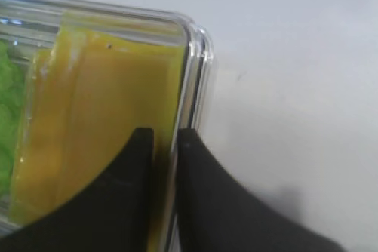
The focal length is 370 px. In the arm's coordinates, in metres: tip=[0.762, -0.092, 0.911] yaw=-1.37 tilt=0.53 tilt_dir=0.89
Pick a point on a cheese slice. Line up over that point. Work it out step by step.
Cheese slice: at (100, 115)
Spot straight below the gripper: (212, 151)
Error right in the image ≈ -0.040 m
Error up in the image ≈ 0.018 m
Image right, in the arm's axes = (cos(yaw), sin(yaw)) = (cos(-1.37), sin(-1.37)) = (0.199, -0.980)
Image up, in the arm's axes = (-sin(yaw), cos(yaw)) = (0.980, 0.199)
Move = error right × image right + error up × image up = -0.040 × (0.199, -0.980) + 0.018 × (0.980, 0.199) = (0.010, 0.043) m
Goal = tip + move = (0.762, -0.092) + (0.010, 0.043) = (0.772, -0.049) m
Length of the move = √(0.010² + 0.043²) = 0.044 m
Lined up before moving (within 0.02 m)? 0.044 ≥ 0.02, so no
